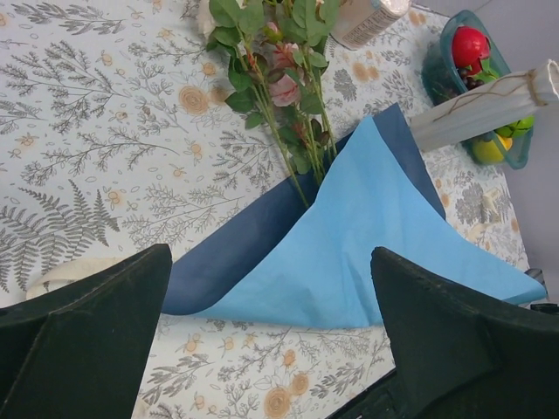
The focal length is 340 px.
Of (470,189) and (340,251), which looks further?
(470,189)

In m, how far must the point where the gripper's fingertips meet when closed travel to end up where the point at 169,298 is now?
0.269

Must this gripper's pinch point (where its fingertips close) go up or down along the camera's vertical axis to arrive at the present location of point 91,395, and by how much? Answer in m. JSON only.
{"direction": "down", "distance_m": 0.029}

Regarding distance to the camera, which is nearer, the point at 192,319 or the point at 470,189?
the point at 192,319

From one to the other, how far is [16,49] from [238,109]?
251 mm

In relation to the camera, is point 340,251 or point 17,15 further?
point 340,251

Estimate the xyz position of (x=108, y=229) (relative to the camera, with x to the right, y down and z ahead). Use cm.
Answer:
(-17.4, 1.7, 36.1)

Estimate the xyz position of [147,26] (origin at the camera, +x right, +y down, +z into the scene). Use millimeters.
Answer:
(-157, -232, 424)

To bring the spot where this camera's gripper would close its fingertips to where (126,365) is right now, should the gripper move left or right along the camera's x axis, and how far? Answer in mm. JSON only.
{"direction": "left", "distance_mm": 45}

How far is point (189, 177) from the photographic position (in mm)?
422

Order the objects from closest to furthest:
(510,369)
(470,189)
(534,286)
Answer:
(510,369)
(534,286)
(470,189)

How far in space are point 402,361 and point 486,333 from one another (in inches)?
2.02

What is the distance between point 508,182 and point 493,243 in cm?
22.9

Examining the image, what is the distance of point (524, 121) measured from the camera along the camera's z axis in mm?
760

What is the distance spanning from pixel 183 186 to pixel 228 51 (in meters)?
0.199

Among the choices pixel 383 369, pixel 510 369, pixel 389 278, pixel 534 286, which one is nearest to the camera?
pixel 510 369

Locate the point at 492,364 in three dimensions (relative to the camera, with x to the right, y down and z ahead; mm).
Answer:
(44, 31, 68)

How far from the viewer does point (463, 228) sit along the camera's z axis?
75.5 cm

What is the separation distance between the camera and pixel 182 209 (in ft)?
1.344

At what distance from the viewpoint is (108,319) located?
0.095 m

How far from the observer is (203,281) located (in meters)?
0.406

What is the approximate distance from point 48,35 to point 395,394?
68.1cm

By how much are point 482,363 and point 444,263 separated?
57.3 cm

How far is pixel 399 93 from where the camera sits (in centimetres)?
70.7

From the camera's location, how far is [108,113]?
1.250 feet

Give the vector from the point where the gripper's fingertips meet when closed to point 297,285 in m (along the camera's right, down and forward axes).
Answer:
(0.031, 0.068, 0.257)

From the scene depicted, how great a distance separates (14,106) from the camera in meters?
0.333
